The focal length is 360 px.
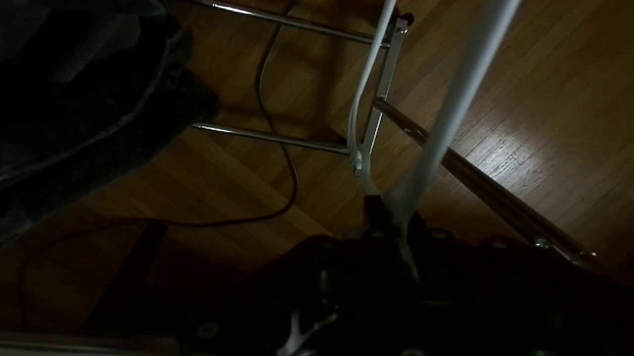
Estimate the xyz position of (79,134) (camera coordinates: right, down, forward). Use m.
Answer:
(-0.307, -0.058, 0.464)

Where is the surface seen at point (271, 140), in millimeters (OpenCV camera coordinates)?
(-114, -92, 853)

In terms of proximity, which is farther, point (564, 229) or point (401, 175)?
point (564, 229)

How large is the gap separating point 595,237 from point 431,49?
874 millimetres

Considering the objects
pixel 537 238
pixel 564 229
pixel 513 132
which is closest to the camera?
pixel 537 238

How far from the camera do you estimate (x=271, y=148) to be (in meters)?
0.947

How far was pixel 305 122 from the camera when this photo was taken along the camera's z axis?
0.945 meters

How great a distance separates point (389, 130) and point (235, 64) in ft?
1.416

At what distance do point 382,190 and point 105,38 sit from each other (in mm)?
747

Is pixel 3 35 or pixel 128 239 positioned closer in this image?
pixel 3 35

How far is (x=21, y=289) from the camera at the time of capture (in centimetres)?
104.4

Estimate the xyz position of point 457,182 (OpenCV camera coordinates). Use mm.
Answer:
(404, 10, 1068)

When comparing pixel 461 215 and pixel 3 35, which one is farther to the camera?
pixel 461 215

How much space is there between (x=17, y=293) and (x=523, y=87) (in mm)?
1535

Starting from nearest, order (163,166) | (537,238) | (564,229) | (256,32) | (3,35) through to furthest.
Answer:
(537,238)
(3,35)
(256,32)
(163,166)
(564,229)

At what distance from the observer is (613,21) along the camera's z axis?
940 mm

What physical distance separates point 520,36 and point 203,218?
961 millimetres

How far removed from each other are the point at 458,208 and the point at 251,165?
24.92 inches

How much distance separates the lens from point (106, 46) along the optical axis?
634mm

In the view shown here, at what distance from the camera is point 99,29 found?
23.21 inches

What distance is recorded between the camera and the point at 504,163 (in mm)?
1064

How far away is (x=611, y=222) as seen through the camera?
1.194m

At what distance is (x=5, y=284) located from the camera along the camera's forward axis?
1.030 metres
